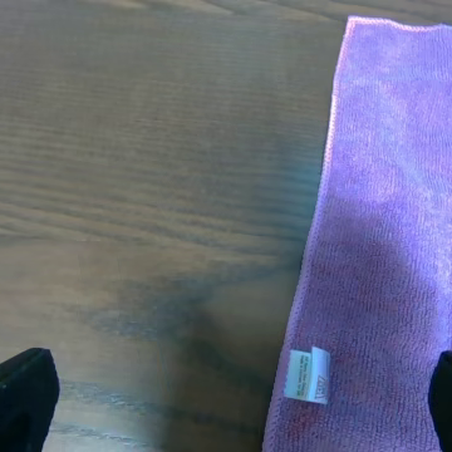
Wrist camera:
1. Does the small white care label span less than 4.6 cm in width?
Yep.
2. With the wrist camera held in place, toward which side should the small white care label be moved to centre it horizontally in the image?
left
